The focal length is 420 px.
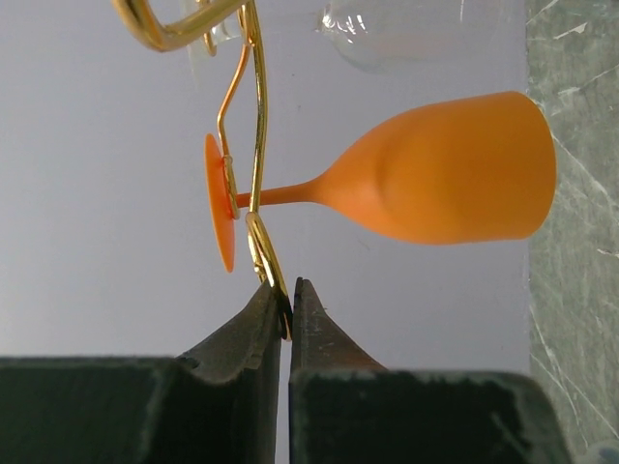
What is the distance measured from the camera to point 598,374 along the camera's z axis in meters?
0.44

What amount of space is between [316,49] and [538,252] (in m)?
0.37

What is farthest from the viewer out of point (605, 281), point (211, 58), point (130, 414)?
point (211, 58)

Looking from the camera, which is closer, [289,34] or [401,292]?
[289,34]

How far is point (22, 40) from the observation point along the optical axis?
1.524ft

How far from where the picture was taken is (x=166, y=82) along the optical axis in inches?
19.14

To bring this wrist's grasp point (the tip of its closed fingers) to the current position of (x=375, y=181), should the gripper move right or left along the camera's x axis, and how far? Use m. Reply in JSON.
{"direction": "right", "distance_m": 0.043}

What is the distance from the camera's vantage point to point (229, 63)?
1.598 ft

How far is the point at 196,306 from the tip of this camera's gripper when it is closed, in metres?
0.42

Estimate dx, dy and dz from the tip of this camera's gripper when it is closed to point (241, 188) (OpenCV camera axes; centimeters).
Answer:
(-7.7, -7.1, 36.5)

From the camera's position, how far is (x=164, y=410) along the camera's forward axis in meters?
0.03

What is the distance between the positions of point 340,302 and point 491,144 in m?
0.36

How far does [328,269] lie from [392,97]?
0.23m

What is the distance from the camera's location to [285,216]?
1.709 feet

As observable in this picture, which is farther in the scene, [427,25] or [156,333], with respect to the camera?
[156,333]

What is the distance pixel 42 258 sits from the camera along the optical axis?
0.51m

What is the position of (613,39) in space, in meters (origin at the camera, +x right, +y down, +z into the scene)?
(0.275, -0.174, 0.375)

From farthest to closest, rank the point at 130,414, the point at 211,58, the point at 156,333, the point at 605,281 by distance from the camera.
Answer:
1. the point at 156,333
2. the point at 211,58
3. the point at 605,281
4. the point at 130,414

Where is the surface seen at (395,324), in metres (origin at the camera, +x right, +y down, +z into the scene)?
(0.113, 0.122, 0.553)

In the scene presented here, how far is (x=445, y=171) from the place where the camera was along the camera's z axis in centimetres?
21.4

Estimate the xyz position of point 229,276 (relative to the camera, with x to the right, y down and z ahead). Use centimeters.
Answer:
(-10.1, 5.7, 52.9)

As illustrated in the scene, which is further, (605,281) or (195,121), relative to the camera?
(195,121)

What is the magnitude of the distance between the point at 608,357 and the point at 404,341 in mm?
225

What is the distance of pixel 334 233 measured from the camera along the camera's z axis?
528 millimetres

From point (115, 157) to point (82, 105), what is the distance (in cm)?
6.8

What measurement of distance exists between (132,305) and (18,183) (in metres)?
0.20

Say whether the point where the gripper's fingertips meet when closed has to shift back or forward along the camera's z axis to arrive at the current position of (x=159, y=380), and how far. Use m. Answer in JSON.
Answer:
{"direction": "back", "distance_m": 0.116}
